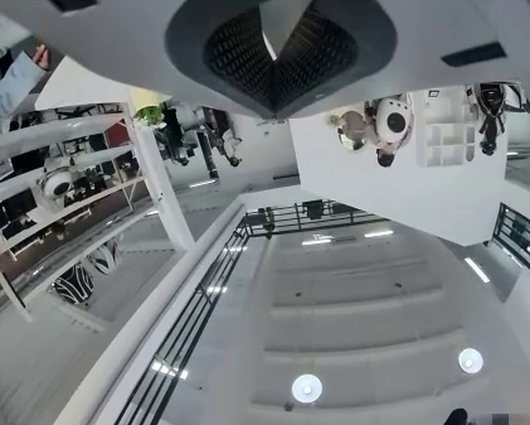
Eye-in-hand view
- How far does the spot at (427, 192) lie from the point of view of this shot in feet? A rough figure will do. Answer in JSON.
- {"answer_ft": 8}
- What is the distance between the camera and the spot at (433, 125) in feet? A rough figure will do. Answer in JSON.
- {"answer_ft": 7}
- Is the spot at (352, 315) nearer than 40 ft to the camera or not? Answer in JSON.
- {"answer": true}
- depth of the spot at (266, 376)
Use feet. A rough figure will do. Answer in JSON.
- {"answer_ft": 13}
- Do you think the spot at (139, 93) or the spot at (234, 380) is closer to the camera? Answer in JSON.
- {"answer": "spot at (139, 93)"}
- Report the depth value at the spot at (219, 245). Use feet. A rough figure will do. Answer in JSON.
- {"answer_ft": 11}
